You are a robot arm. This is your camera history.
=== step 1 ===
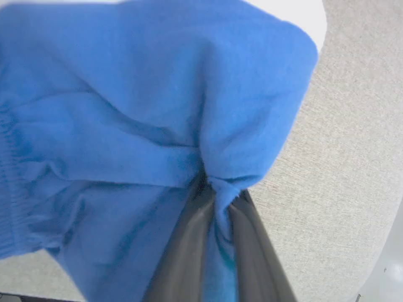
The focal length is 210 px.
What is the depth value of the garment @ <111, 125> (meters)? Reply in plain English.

Close to 0.097 meters.

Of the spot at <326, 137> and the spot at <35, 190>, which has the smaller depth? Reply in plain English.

Looks like the spot at <35, 190>.

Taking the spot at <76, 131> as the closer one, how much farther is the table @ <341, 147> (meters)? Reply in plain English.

by 0.082 meters

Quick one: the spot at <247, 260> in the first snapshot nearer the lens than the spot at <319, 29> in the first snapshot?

Yes.

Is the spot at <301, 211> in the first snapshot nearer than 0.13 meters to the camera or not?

No.

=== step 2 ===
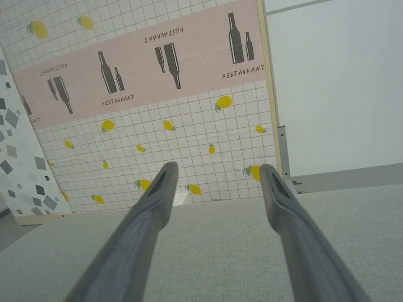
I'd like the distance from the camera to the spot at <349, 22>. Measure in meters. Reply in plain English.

That's 0.820 meters.

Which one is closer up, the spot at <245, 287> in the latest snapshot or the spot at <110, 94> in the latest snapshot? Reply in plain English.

Pretty sure it's the spot at <245, 287> in the latest snapshot.

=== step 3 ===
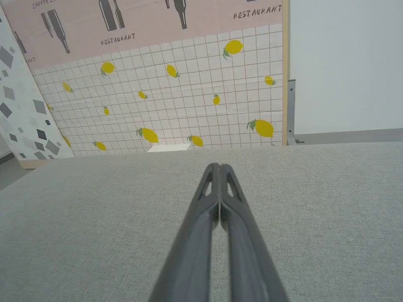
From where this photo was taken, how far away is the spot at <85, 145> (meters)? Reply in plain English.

Depth: 1.237 meters.

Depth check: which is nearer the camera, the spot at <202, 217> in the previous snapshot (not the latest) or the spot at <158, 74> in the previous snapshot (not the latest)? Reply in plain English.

The spot at <202, 217> in the previous snapshot (not the latest) is in front.

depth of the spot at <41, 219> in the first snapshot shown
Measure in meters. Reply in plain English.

Roughly 0.102 meters.

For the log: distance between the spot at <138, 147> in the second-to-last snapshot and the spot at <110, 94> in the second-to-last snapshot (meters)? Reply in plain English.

Estimated: 0.276 meters.

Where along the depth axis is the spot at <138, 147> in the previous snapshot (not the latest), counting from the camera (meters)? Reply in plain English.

Somewhere near 1.035 meters.

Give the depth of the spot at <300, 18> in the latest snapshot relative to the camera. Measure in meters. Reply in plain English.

I'd estimate 0.831 meters.

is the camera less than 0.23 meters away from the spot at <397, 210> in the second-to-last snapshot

No.

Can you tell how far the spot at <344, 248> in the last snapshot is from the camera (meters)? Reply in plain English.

Approximately 0.213 meters.

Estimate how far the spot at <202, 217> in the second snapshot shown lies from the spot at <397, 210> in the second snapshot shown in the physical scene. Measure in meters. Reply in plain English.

0.348 meters

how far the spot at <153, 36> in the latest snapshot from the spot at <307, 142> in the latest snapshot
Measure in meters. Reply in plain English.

It comes to 0.888 meters.

